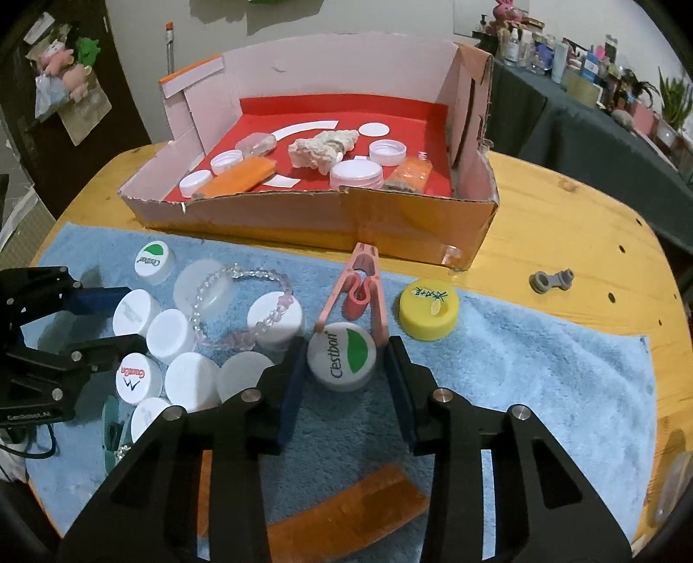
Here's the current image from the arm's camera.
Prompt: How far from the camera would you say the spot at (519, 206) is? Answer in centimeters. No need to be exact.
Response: around 18 centimeters

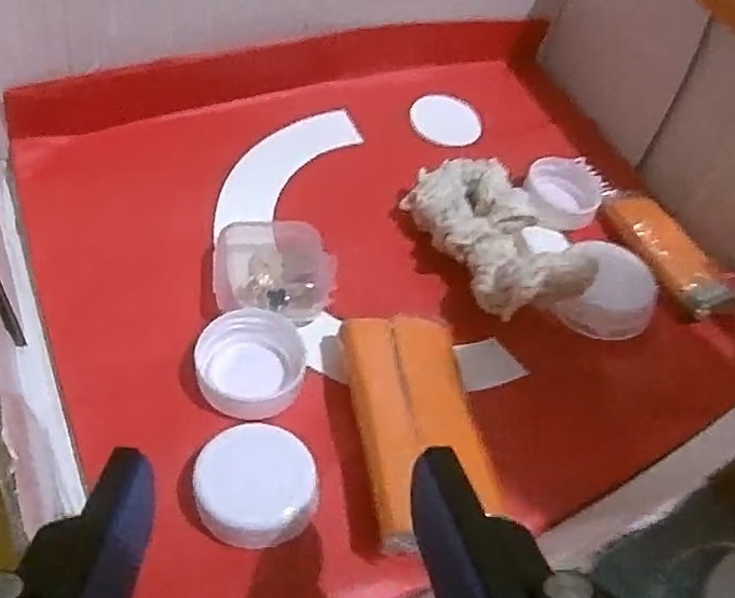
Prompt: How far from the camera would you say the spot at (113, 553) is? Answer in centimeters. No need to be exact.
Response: around 9 centimeters

